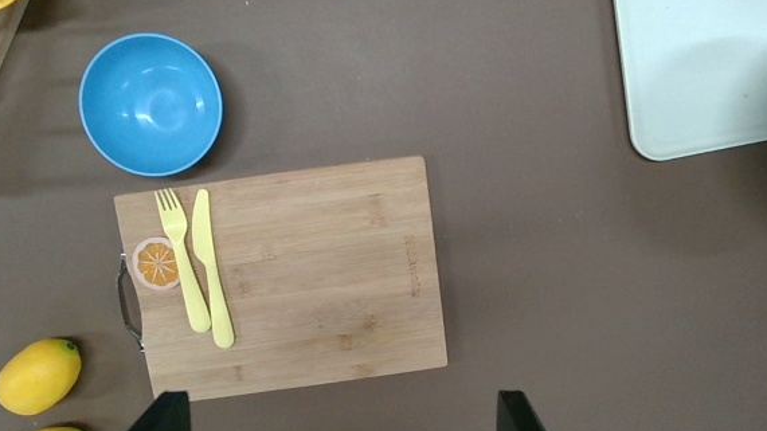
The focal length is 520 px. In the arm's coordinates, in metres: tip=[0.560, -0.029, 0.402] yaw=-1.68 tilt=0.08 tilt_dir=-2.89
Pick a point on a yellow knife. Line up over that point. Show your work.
Yellow knife: at (202, 220)
Spot straight below the gripper: (357, 204)
Gap right in the picture ~ -0.165 m
Gap up in the picture ~ -0.012 m
Picture right, in the arm's axes = (cos(yaw), sin(yaw)) = (cos(-1.68), sin(-1.68)) = (-0.109, -0.994)
Picture up, in the arm's axes = (-sin(yaw), cos(yaw)) = (0.994, -0.109)
Move = gap right * picture right + gap up * picture up = -0.165 * (-0.109, -0.994) + (-0.012) * (0.994, -0.109) = (0.006, 0.165) m
Target = tip + move = (0.560, -0.029) + (0.006, 0.165) = (0.566, 0.136) m
Distance to move = sqrt(0.006**2 + 0.165**2) = 0.165 m
Lined up before moving (within 0.02 m)? 0.165 >= 0.02, so no
